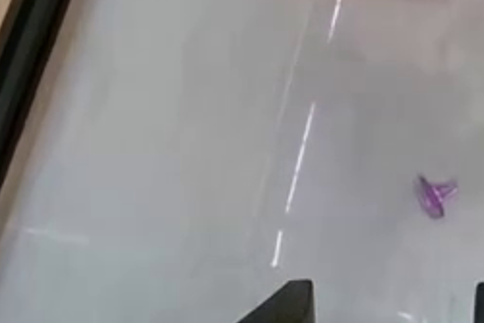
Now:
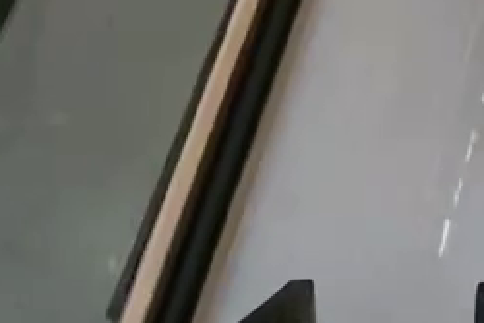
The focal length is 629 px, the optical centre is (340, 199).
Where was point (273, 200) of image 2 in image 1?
[47, 203]
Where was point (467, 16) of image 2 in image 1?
[267, 2]
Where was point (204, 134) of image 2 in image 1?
out of view
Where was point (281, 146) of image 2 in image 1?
[57, 140]
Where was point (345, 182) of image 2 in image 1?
[133, 180]
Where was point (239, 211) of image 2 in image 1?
[3, 218]
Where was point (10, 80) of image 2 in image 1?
out of view
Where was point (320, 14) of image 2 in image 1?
out of view
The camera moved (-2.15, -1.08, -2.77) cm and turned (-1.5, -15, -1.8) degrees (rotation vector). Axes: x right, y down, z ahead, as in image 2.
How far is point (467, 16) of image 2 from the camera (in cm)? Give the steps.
Match in image 1: (267, 2)
Lens distortion: small
With the camera's turn undone = (267, 2) rotated by (1.5, 15, 1.8) degrees = (439, -17)
Disparity in y = -17 - 16 = -33 px
Pixels from centre = -17 - 199 = -216 px
Depth = (focal length · move down - pixels from centre · move ahead) / disparity = (629 · (-1.08) - (-216) · (-2.77)) / (-33) = (-679.32 - 598.32) / (-33) = -1277.64 / (-33) = 38.7 cm
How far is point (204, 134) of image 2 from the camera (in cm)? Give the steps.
Match in image 1: out of view, so can't triangulate
Depth by eye ≈ 37.5 cm
